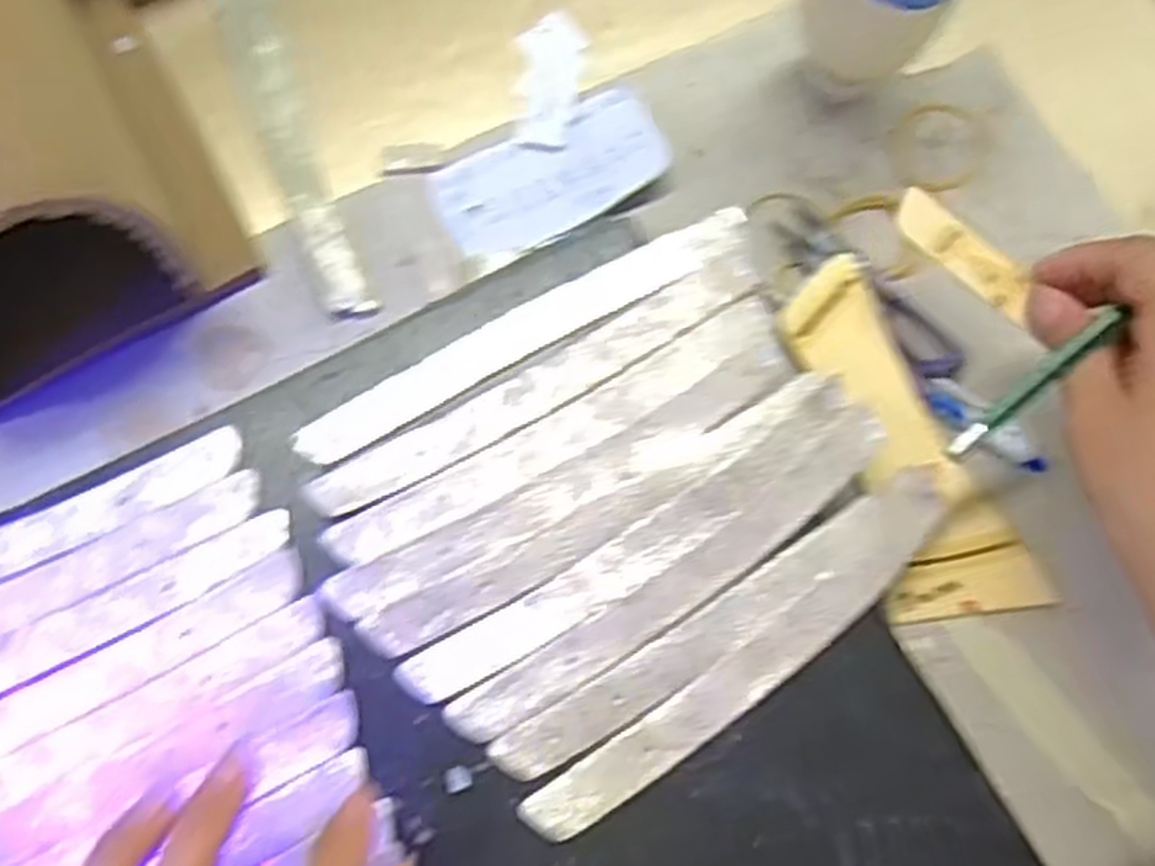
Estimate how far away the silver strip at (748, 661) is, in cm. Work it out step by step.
Edge pixels: (543, 837), (932, 487)
Physical size: about 18.6 cm
Size in pixels = sqrt((932 - 543)^2 + (837 - 487)^2) = 523 px
Focal length: about 1020 px
Depth = focal length * physical size / size in pixels = 1020 * 18.6 / 523 = 36.3 cm
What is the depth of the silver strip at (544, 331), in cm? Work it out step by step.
Edge pixels: (299, 452), (743, 216)
Physical size: about 19.8 cm
Size in pixels = sqrt((743 - 299)^2 + (452 - 216)^2) = 503 px
Depth = focal length * physical size / size in pixels = 1020 * 19.8 / 503 = 40.2 cm
